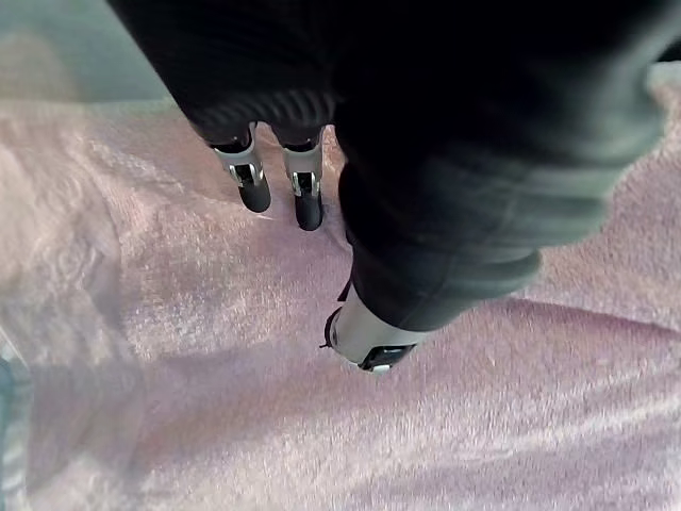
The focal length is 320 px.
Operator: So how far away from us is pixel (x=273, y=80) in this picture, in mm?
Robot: Estimated at 72 millimetres.
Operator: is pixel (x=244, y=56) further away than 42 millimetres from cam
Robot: Yes.
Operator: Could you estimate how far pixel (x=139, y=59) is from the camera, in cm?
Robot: Estimated at 15.4 centimetres.
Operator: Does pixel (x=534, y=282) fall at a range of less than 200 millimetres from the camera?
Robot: Yes.
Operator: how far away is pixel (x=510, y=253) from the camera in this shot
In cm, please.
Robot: Around 7.1 centimetres.
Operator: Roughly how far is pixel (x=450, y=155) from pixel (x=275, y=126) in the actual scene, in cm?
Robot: The distance is about 6.5 centimetres.
